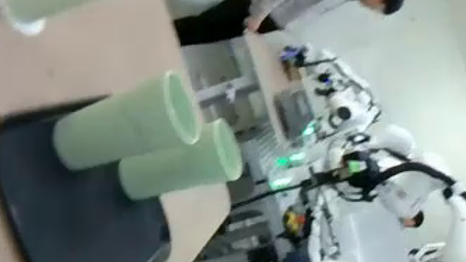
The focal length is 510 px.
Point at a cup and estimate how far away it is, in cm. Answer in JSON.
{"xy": [150, 118], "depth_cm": 53.2}
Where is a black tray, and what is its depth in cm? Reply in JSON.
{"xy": [91, 244], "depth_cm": 58.7}
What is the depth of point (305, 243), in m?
2.61
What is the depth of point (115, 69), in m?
0.80
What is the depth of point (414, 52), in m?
5.09
